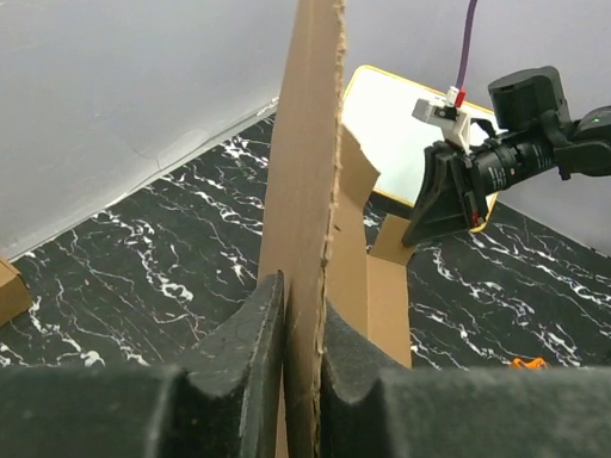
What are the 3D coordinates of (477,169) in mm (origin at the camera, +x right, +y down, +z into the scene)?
(195, -67, 533)

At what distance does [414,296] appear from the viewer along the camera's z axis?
658 millimetres

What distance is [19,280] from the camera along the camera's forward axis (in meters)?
0.505

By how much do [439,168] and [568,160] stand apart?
0.440 ft

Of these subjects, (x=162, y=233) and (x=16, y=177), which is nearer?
(x=16, y=177)

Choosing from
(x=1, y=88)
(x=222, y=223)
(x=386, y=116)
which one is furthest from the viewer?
(x=386, y=116)

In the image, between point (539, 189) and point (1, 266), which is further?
point (539, 189)

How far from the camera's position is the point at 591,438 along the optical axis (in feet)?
0.101

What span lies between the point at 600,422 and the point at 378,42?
0.952m

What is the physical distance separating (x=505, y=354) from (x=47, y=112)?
65.0 centimetres

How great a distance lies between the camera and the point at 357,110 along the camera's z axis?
80.3 cm

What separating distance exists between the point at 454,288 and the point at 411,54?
1.486 ft

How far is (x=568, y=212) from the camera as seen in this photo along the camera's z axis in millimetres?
839

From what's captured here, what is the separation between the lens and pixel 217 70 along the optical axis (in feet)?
2.563

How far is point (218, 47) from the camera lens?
0.755 m

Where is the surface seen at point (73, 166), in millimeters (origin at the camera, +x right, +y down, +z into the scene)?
(-311, -84, 618)

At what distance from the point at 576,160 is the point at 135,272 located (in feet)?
1.749

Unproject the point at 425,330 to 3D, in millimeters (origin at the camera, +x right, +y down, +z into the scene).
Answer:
(158, 134, 617)

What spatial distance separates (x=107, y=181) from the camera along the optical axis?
2.214ft

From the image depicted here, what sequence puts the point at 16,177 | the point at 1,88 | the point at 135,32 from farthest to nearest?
the point at 135,32 > the point at 16,177 > the point at 1,88

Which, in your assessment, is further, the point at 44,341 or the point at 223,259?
the point at 223,259

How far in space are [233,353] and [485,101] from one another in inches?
33.80

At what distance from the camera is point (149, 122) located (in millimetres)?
705
